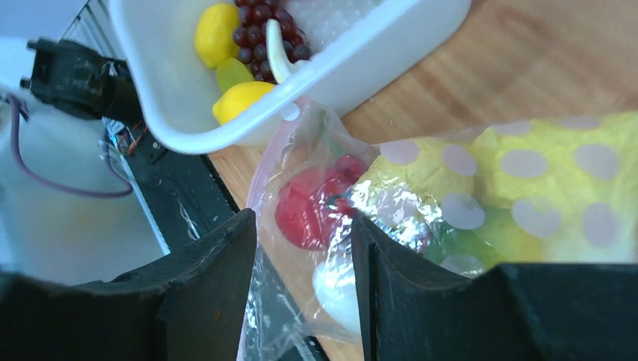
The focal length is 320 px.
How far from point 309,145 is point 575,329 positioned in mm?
260

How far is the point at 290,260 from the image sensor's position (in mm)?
375

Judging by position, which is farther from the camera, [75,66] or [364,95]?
[75,66]

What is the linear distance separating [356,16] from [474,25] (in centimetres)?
13.1

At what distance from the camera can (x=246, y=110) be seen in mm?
242

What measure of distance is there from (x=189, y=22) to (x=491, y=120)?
1.237ft

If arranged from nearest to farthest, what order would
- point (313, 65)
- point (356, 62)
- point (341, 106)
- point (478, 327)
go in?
point (478, 327), point (313, 65), point (356, 62), point (341, 106)

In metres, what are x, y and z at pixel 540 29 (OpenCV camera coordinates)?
(0.212, -0.141, 0.301)

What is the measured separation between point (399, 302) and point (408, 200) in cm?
15.1

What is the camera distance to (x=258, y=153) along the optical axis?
0.41 meters

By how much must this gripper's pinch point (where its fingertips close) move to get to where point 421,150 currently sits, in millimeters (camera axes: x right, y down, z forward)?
(79, -38, 71)

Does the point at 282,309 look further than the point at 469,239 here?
Yes

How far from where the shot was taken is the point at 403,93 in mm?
347

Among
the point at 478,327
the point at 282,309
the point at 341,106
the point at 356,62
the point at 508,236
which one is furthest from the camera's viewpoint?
the point at 282,309

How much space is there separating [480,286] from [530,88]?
0.33 meters

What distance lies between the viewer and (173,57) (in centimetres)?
37.6

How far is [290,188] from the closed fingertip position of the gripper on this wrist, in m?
0.12

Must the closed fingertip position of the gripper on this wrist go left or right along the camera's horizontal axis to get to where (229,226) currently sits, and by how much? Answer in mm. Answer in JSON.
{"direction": "left", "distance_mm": 26}

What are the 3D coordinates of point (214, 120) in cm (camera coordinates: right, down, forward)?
(-11.1, -6.4, 35.5)

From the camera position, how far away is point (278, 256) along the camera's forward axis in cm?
38.2

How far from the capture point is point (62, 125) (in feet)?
2.01

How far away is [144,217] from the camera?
48.4 centimetres

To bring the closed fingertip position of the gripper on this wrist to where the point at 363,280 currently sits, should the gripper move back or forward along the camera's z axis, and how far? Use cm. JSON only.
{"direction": "back", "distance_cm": 4.4}

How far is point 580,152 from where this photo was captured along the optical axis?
20.3 centimetres

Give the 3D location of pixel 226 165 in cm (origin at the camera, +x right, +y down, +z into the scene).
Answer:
(-12.0, -1.9, 43.4)

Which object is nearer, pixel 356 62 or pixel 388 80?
pixel 356 62
